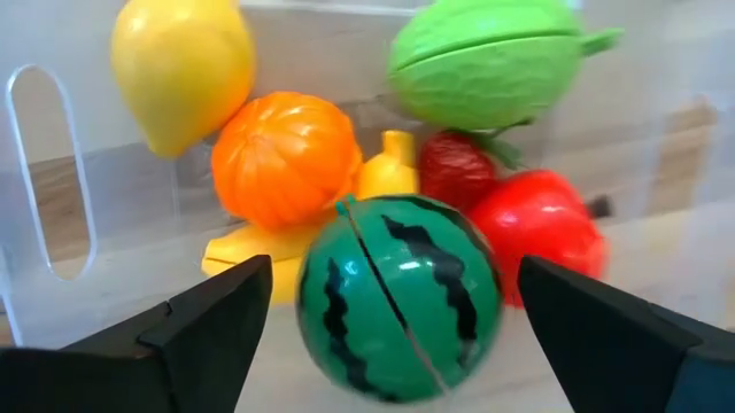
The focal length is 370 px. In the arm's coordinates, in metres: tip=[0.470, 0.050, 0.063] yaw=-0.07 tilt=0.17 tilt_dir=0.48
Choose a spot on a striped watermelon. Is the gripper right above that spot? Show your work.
Striped watermelon: pixel (395, 291)
Where the gripper would land: (404, 274)
Error right in the image ≈ -0.006 m
Error up in the image ≈ 0.003 m
Image right, in the arm's axes = (cos(yaw), sin(yaw)) = (cos(-0.07), sin(-0.07)) = (0.998, -0.070)
Image up, in the arm's axes = (-sin(yaw), cos(yaw)) = (0.070, 0.998)
Move = error right * image right + error up * image up = -0.006 * (0.998, -0.070) + 0.003 * (0.070, 0.998) = (-0.006, 0.003) m
Target = tip + move = (0.470, 0.050) + (-0.006, 0.003) = (0.464, 0.053) m
Distance to move = sqrt((-0.006)^2 + 0.003^2) = 0.007 m
Lined up (within 0.02 m)? 0.007 < 0.02, so yes
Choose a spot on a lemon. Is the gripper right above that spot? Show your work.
Lemon: pixel (184, 63)
Where the gripper would land: (404, 274)
Error right in the image ≈ -0.064 m
Error up in the image ≈ 0.062 m
Image right, in the arm's axes = (cos(yaw), sin(yaw)) = (cos(-0.07), sin(-0.07)) = (0.998, -0.070)
Image up, in the arm's axes = (-sin(yaw), cos(yaw)) = (0.070, 0.998)
Move = error right * image right + error up * image up = -0.064 * (0.998, -0.070) + 0.062 * (0.070, 0.998) = (-0.060, 0.066) m
Target = tip + move = (0.470, 0.050) + (-0.060, 0.066) = (0.410, 0.116) m
Distance to move = sqrt((-0.060)^2 + 0.066^2) = 0.089 m
Lined up (within 0.02 m)? 0.089 >= 0.02, so no
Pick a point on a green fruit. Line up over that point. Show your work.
Green fruit: pixel (488, 57)
Where the gripper would land: (404, 274)
Error right in the image ≈ 0.029 m
Error up in the image ≈ 0.063 m
Image right, in the arm's axes = (cos(yaw), sin(yaw)) = (cos(-0.07), sin(-0.07)) = (0.998, -0.070)
Image up, in the arm's axes = (-sin(yaw), cos(yaw)) = (0.070, 0.998)
Move = error right * image right + error up * image up = 0.029 * (0.998, -0.070) + 0.063 * (0.070, 0.998) = (0.033, 0.061) m
Target = tip + move = (0.470, 0.050) + (0.033, 0.061) = (0.503, 0.111) m
Distance to move = sqrt(0.033^2 + 0.061^2) = 0.069 m
Lined up already (within 0.02 m)? 0.069 >= 0.02, so no
